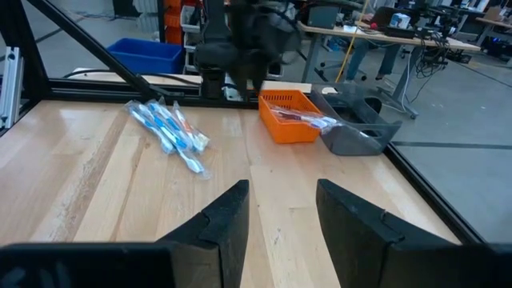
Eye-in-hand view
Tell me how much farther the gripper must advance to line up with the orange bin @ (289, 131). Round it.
39 centimetres
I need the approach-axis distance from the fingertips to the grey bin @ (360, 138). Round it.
38 centimetres
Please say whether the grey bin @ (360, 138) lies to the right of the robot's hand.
yes
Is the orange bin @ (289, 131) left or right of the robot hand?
right
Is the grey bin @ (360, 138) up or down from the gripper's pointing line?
down
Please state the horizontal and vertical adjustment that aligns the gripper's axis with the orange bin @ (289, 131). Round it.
5 centimetres right, 10 centimetres down
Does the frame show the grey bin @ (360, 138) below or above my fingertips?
above
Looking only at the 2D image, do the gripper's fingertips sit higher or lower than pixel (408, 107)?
lower
